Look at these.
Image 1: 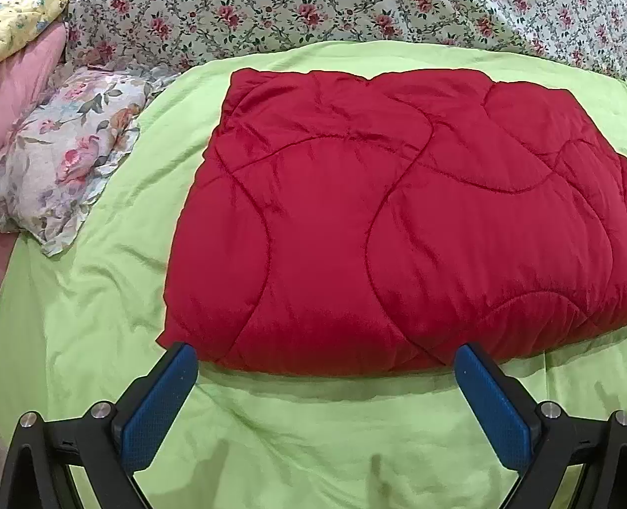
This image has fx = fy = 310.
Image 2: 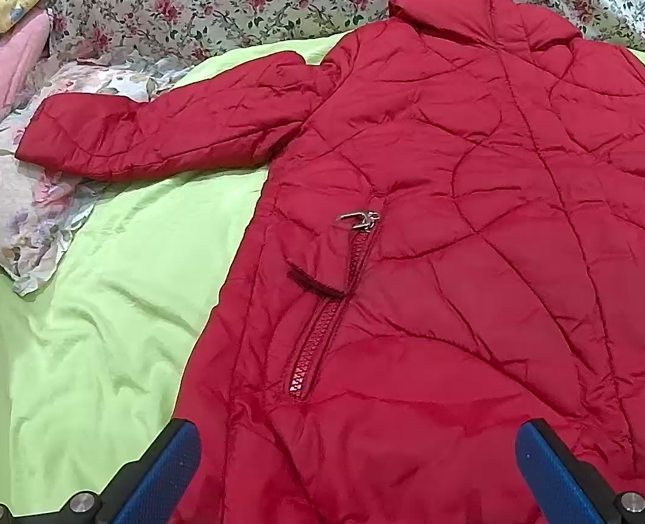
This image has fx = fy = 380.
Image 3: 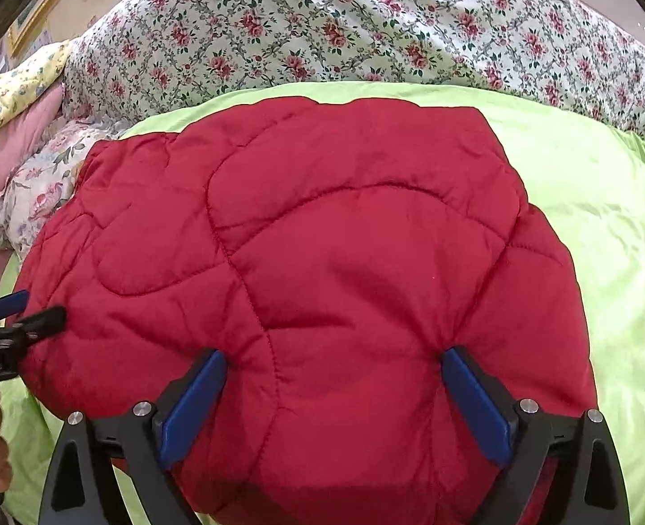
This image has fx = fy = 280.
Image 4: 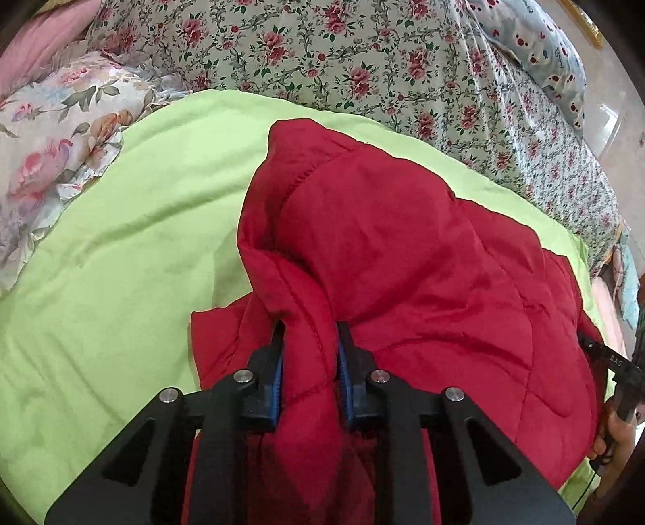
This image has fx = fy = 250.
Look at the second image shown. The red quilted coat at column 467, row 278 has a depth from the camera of twenty centimetres.
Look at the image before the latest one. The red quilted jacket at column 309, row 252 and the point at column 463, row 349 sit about seven centimetres from each other.
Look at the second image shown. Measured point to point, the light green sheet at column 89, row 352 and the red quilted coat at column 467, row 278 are thirty centimetres apart.
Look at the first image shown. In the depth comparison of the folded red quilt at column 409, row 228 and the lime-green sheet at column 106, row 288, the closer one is the folded red quilt.
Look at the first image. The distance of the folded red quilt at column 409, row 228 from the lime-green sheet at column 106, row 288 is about thirty-two centimetres.
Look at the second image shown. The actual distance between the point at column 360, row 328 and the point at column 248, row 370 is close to six centimetres.
